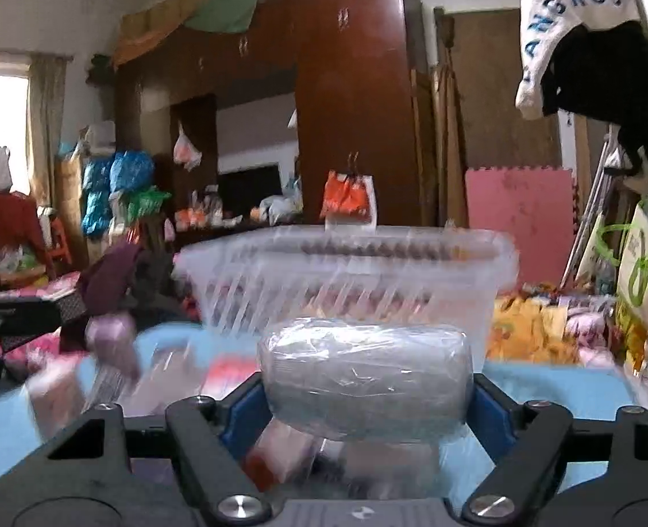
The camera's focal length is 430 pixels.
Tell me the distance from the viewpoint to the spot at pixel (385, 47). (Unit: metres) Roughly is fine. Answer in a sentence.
In this image, the depth of the spot at pixel (385, 47) is roughly 2.33 m.

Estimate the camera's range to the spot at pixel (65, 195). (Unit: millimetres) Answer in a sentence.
The spot at pixel (65, 195) has a depth from the camera of 3244 mm.

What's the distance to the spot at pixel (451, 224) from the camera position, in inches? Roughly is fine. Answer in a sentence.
Looking through the camera, the spot at pixel (451, 224) is about 102 in away.

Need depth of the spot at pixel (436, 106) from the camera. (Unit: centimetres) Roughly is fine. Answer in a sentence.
The camera sees the spot at pixel (436, 106) at a depth of 260 cm.

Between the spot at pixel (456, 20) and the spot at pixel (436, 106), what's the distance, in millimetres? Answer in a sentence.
In the real scene, the spot at pixel (456, 20) and the spot at pixel (436, 106) are separated by 713 mm, point to point.

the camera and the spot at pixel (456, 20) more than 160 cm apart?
yes

